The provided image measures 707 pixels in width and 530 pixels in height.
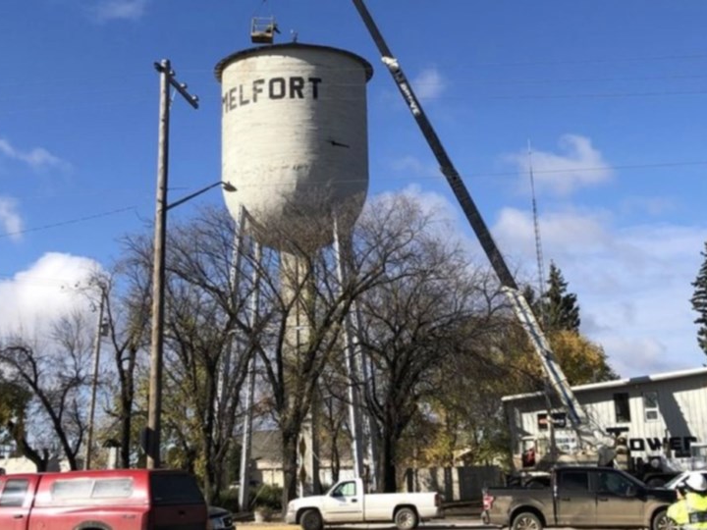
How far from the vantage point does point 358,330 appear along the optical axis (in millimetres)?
31125

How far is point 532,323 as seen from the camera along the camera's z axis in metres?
35.9

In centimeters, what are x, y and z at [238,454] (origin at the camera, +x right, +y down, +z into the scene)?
(-767, 1264, 6073)

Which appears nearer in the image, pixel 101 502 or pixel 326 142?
pixel 101 502

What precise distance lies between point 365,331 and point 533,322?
26.6 feet

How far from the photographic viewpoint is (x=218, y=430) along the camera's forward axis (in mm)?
31985

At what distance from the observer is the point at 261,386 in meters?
36.4

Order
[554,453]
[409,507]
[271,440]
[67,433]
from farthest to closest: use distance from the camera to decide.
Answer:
1. [271,440]
2. [67,433]
3. [554,453]
4. [409,507]

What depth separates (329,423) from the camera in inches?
1628

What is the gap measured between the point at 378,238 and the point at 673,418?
19.2 m

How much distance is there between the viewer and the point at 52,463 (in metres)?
60.4

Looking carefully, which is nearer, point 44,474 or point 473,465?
point 44,474

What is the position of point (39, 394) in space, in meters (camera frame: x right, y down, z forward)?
(-13.46, 5.54, 39.26)

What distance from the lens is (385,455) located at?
31.5m

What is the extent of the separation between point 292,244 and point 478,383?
25.4 feet

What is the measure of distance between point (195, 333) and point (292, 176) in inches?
255

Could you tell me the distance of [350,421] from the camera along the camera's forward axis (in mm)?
38753

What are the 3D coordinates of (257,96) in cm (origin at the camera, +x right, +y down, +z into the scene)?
(-349, -615, 3332)

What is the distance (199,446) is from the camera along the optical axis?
41.3 m

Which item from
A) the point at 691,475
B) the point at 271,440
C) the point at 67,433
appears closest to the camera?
the point at 691,475

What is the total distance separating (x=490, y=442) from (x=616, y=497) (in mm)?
34584

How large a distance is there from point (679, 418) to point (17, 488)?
32311 millimetres

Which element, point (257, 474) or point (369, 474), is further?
point (257, 474)
